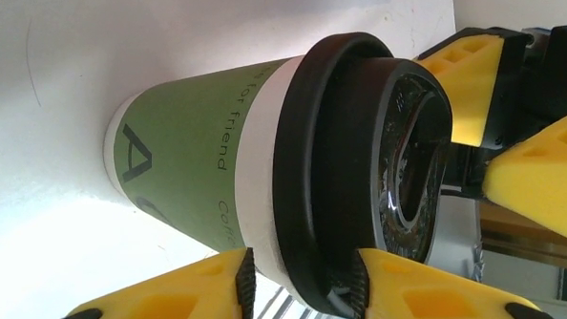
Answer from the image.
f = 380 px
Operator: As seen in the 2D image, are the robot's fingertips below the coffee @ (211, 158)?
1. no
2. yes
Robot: 2
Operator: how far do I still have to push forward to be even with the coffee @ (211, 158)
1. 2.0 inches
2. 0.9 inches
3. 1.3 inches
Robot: 2
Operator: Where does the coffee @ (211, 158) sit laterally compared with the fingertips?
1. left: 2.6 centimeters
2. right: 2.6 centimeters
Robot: 1
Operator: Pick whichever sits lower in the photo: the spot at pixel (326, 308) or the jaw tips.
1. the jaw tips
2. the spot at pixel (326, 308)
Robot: 2
